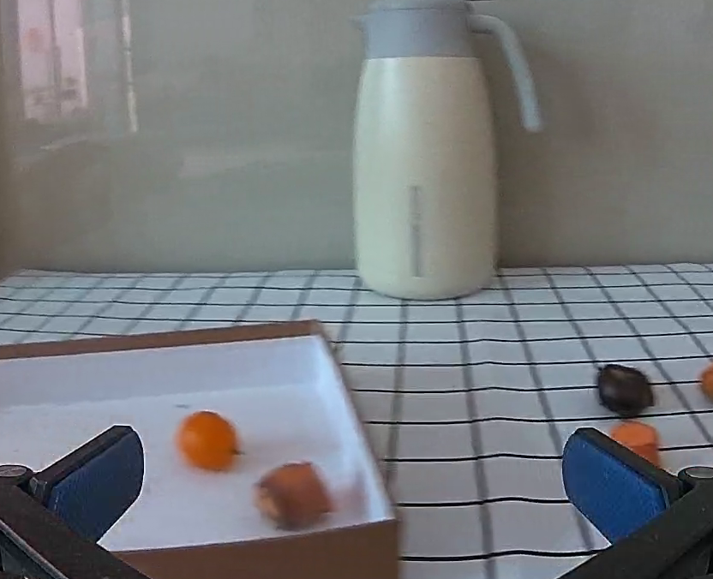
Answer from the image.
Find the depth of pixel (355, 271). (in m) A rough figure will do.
I'd estimate 0.67 meters.
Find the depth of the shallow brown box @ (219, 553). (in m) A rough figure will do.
I'd estimate 0.21 meters.
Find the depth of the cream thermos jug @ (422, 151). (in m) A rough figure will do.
I'd estimate 0.53 meters.
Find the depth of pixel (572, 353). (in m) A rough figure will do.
I'd estimate 0.46 meters.
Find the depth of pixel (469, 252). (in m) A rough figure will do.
I'd estimate 0.57 meters.
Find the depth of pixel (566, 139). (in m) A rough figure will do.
I'd estimate 0.63 meters.
